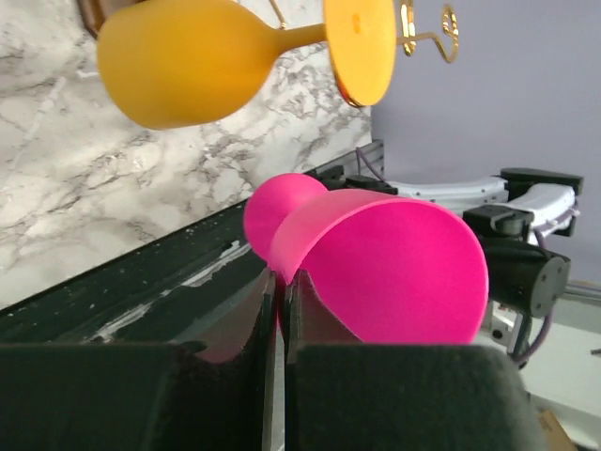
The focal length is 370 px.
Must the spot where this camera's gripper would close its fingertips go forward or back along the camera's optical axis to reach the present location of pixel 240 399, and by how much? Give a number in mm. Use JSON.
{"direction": "back", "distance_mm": 98}

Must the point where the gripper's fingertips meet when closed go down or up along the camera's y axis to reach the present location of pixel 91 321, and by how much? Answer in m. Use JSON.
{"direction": "down", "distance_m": 0.074}

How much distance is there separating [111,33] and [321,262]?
0.180 metres

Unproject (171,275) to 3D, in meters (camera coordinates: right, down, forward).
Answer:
(-0.160, 0.055, 0.443)

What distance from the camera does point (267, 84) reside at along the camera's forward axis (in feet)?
1.746

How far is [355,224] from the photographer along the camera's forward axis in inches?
7.37

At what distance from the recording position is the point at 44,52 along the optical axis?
0.300 metres

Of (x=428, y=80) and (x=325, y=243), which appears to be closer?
(x=325, y=243)

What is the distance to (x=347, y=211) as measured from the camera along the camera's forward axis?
0.125 meters

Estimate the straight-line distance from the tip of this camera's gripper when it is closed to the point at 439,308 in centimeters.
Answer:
7.1

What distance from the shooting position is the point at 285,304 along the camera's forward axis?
102 millimetres

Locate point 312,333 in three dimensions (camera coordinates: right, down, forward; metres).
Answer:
(0.002, 0.023, 0.082)

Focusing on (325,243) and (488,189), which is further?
(488,189)

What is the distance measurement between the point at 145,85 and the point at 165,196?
220mm

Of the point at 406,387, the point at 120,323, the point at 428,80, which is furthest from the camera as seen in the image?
the point at 428,80

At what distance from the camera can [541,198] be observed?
50.7cm

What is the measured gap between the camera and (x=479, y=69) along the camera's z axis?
721mm

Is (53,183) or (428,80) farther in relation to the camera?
(428,80)

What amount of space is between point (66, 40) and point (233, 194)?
0.252 m

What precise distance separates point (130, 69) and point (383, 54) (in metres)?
0.144

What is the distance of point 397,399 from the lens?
0.030 metres

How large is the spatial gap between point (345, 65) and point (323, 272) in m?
0.101

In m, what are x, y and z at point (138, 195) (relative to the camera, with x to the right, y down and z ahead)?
(-0.177, -0.037, 0.391)

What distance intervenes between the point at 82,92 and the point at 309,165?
39.0 centimetres

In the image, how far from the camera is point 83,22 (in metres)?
0.318

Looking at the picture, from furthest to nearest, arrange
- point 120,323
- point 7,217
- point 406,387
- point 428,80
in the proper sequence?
1. point 428,80
2. point 120,323
3. point 7,217
4. point 406,387

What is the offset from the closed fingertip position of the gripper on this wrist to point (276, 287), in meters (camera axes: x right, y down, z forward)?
(-0.002, 0.001, -0.022)
